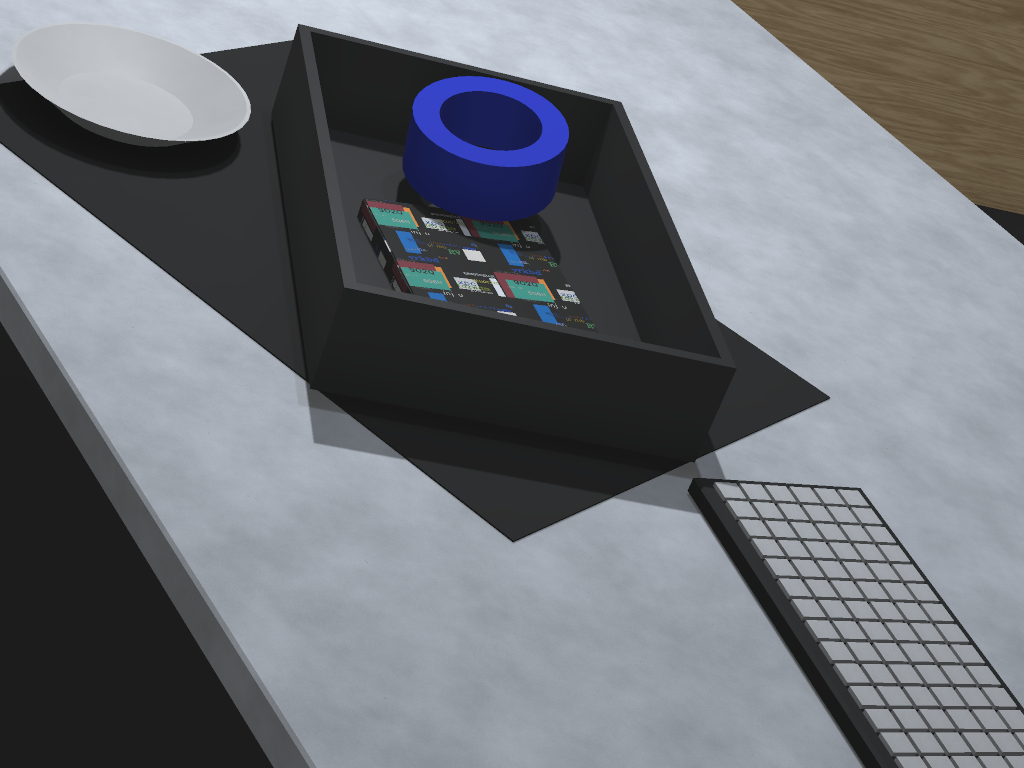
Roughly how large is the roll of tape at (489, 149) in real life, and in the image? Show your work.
Actual span: about 11.3 cm
Edges: (408, 130), (561, 167)
Span in pixels = sqrt((561 - 408)^2 + (167 - 130)^2) = 157 px
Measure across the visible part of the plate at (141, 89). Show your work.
Actual span: about 17.1 cm
Edges: (12, 50), (245, 121)
Span in pixels = sqrt((245 - 12)^2 + (121 - 50)^2) = 244 px
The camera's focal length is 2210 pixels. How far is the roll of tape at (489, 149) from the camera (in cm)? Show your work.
Distance from the camera = focal length * actual span / span in pixels = 2210 * 11.3 / 157 = 159.1 cm
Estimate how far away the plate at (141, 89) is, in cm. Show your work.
Distance from the camera = focal length * actual span / span in pixels = 2210 * 17.1 / 244 = 154.9 cm
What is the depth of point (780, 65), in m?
2.131
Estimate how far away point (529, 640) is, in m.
1.218
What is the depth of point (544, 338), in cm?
136.6
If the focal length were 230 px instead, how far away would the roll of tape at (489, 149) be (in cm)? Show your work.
Distance from the camera = focal length * actual span / span in pixels = 230 * 11.3 / 157 = 16.6 cm
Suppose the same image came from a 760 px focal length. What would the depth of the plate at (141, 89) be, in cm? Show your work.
Distance from the camera = focal length * actual span / span in pixels = 760 * 17.1 / 244 = 53.3 cm
